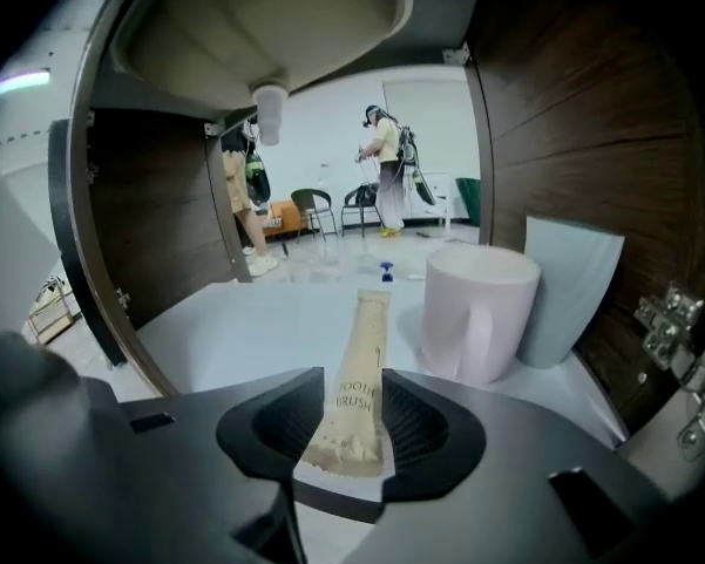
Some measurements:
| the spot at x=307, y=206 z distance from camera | 6.8 feet. |
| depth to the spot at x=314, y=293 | 1.0 feet. |
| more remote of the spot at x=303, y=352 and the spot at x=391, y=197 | The spot at x=391, y=197. |
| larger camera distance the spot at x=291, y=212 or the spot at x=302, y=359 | The spot at x=291, y=212. |
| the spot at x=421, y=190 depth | 5.6 feet. |
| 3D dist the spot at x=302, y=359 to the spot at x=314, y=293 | 0.5 feet. |
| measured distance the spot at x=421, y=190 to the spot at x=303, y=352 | 6.6 feet. |
